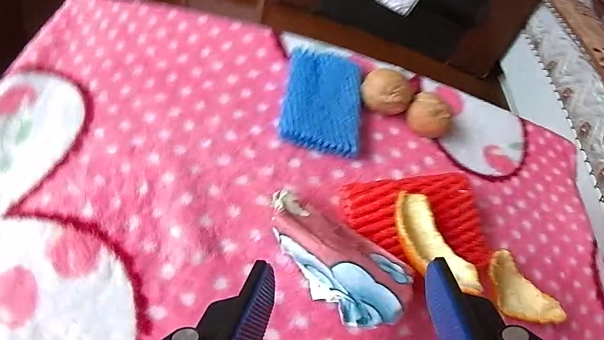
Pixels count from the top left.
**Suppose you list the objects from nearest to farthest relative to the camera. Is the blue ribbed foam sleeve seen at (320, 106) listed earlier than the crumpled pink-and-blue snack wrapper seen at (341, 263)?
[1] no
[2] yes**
[1]

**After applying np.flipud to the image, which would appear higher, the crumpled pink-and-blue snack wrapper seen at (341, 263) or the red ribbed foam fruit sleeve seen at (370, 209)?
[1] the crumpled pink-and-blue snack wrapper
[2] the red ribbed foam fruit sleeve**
[1]

